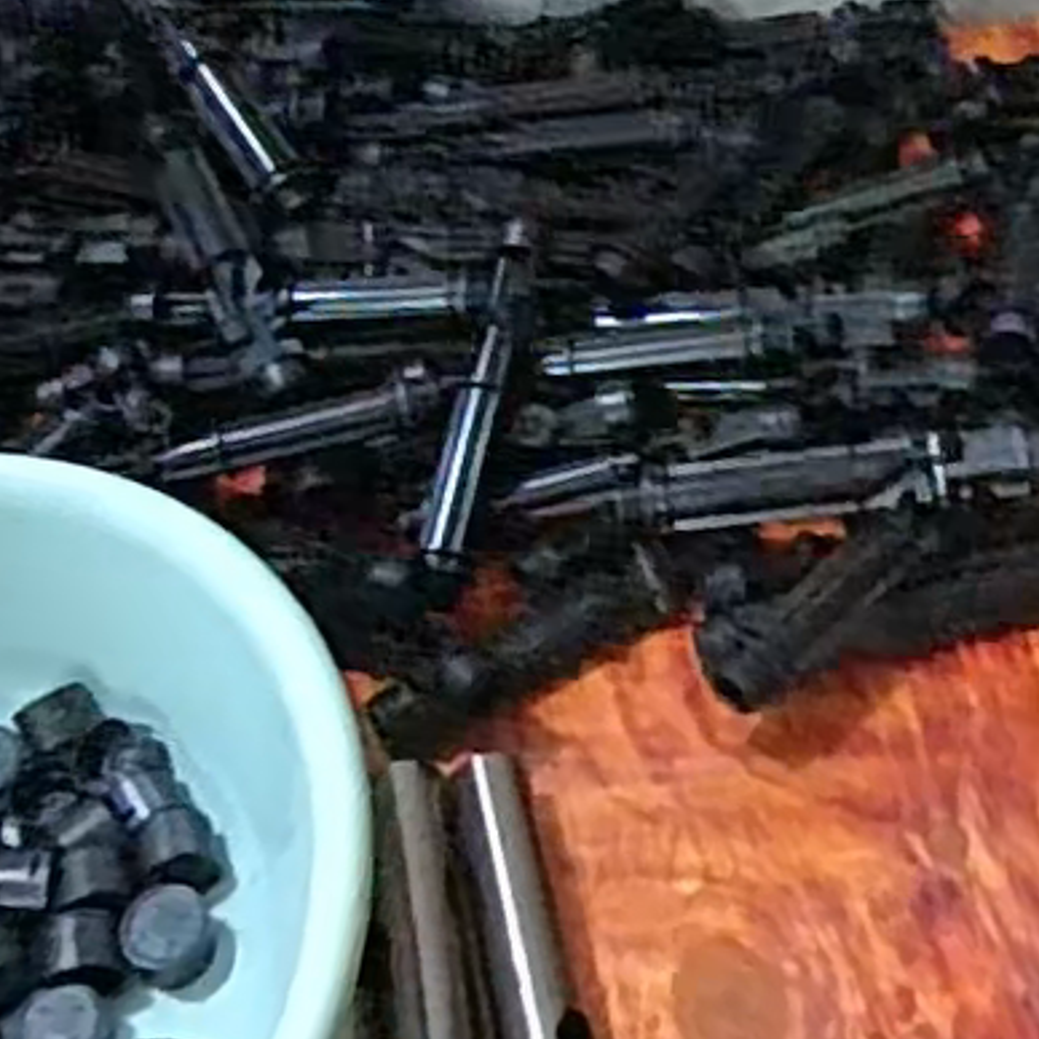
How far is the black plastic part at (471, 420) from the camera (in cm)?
55.9
